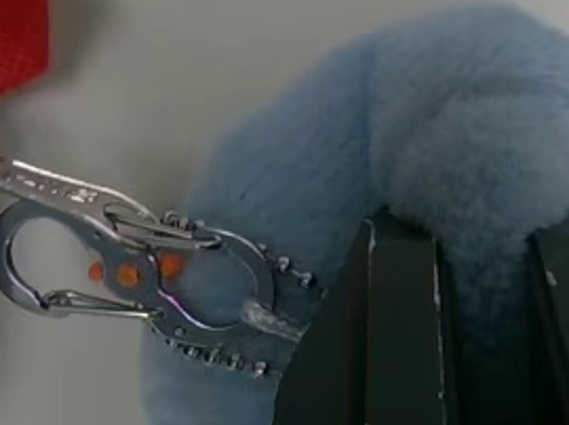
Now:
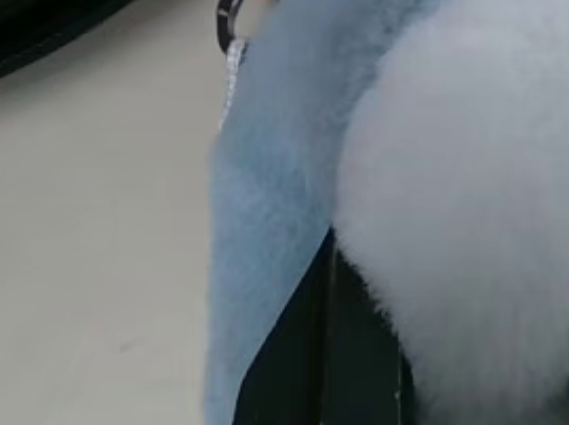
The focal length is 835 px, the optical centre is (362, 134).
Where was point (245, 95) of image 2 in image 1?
moved
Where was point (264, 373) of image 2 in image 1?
on the gripper
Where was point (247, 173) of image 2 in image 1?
moved
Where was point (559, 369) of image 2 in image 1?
moved
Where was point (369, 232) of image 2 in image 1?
moved
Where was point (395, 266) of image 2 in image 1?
moved
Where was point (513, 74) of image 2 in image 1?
moved
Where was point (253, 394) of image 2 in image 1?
on the gripper
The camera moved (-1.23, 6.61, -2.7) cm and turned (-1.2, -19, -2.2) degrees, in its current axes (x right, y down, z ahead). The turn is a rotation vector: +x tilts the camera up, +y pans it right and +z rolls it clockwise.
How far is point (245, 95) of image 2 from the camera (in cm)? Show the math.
In image 1: it moved, so can't triangulate
Estimated depth ≈ 9.8 cm
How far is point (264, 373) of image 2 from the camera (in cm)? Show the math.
In image 1: it moves with the camera, so can't triangulate
Estimated depth ≈ 6.4 cm
